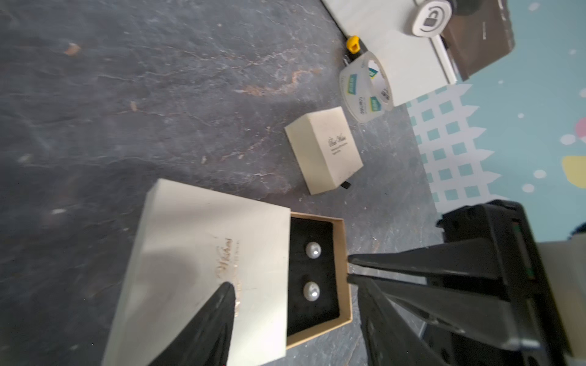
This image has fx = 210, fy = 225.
1. The jewelry box at (189, 241) should sit in the middle of the final image. Adding canvas is not allowed, only trimming: which side, right or left?
right
2. Which way, left or right, is the wrong direction to pan the camera to centre the jewelry box at (189, 241)?
right
